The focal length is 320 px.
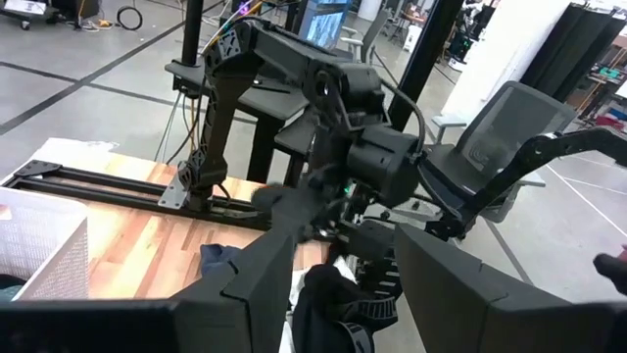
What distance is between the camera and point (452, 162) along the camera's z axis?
1950mm

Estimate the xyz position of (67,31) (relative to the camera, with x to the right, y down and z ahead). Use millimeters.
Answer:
(-2547, -1505, 3207)

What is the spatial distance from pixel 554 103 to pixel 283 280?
2.136 metres

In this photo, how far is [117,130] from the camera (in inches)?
86.80

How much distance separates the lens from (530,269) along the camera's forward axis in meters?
2.315

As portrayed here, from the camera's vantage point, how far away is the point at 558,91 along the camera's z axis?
309.5 centimetres

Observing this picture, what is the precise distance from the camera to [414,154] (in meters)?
0.328

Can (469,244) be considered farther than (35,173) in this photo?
Yes

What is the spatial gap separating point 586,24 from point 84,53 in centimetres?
464.9

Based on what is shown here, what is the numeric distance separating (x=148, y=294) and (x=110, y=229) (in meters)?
0.180

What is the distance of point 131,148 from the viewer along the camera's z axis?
211.2 cm

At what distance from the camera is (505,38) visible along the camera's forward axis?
326.8 centimetres

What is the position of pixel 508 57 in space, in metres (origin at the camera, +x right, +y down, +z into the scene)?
(2.001, -1.264, 3.260)

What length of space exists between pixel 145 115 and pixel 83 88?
569mm

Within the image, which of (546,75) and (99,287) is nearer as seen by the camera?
(99,287)

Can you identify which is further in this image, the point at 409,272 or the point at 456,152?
the point at 456,152

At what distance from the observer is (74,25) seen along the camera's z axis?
3323mm

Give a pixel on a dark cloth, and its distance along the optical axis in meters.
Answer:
[328, 294], 0.466 meters
